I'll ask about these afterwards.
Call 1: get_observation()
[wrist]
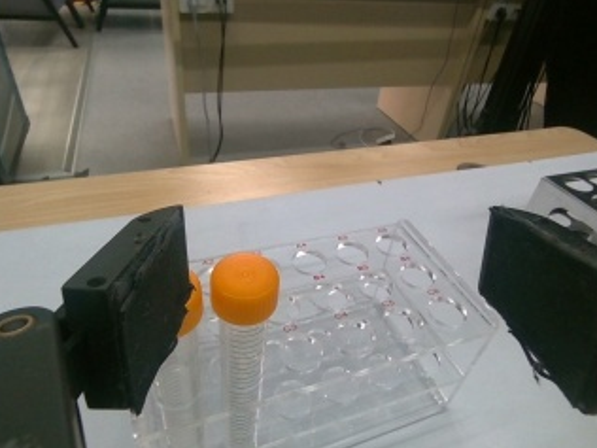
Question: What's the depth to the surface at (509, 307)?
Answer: 9.3 cm.

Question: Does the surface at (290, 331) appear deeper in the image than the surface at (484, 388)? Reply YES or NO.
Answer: NO.

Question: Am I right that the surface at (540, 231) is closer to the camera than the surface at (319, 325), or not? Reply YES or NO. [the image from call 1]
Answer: YES.

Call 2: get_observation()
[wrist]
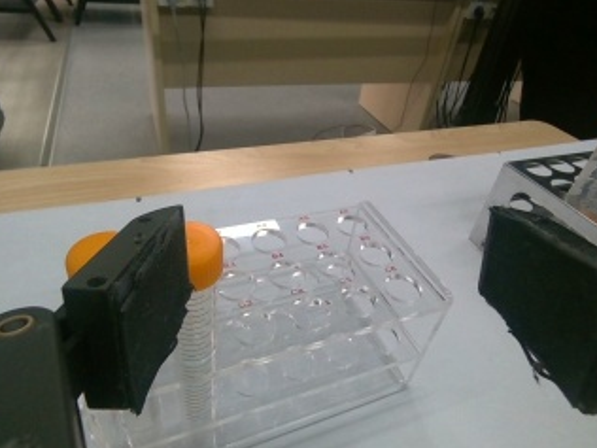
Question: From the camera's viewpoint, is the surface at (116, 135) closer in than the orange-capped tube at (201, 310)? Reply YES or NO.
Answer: NO.

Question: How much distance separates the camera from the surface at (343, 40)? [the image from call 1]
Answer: 148.0 cm.

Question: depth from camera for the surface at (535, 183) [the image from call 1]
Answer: 43.1 cm.

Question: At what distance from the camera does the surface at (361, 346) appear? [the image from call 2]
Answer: 19.6 cm.

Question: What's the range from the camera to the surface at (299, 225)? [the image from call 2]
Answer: 21.8 cm.

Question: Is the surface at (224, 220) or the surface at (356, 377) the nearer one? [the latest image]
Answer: The surface at (356, 377).

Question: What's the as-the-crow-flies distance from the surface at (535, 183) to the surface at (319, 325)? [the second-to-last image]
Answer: 36.1 cm.

